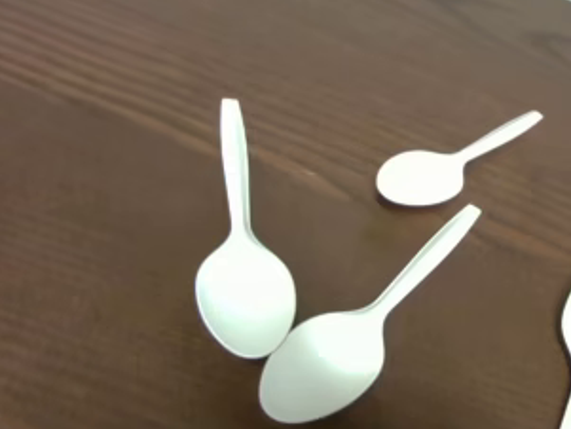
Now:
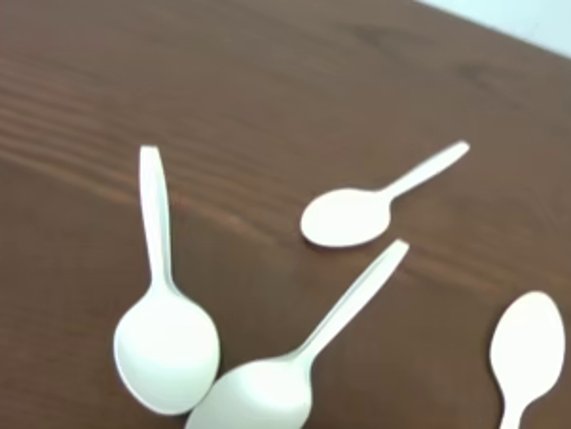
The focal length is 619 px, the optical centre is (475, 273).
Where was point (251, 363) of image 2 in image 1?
[326, 314]
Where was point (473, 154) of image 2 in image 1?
[546, 123]
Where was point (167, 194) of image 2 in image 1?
[247, 146]
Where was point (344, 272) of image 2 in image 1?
[417, 232]
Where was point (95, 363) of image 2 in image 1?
[178, 304]
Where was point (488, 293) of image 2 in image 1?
[560, 262]
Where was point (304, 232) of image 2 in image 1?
[380, 190]
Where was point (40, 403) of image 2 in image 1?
[126, 338]
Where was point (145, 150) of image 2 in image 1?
[226, 103]
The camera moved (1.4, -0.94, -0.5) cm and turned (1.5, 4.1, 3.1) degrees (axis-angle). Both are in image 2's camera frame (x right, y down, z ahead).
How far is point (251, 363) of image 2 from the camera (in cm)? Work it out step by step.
Match in image 1: (326, 314)
Lens distortion: small
With the camera's turn undone = (326, 314) rotated by (-1.5, -4.1, -3.1) degrees = (281, 341)
Disparity in x = 281 - 251 = 30 px
Pixels from centre = 281 - 475 = -194 px
Depth = (focal length * move right - pixels from centre * move ahead) / disparity = (619 * 1.4 - (-194) * (-0.5)) / 30 = (866.6 - 97) / 30 = 769.6 / 30 = 25.7 cm
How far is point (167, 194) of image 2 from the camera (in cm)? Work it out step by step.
Match in image 1: (247, 146)
Lens distortion: small
With the camera's turn undone = (247, 146) rotated by (-1.5, -4.1, -3.1) degrees = (190, 173)
Disparity in x = 190 - 167 = 23 px
Pixels from centre = 190 - 475 = -285 px
Depth = (focal length * move right - pixels from centre * move ahead) / disparity = (619 * 1.4 - (-285) * (-0.5)) / 23 = (866.6 - 142.5) / 23 = 724.1 / 23 = 31.5 cm
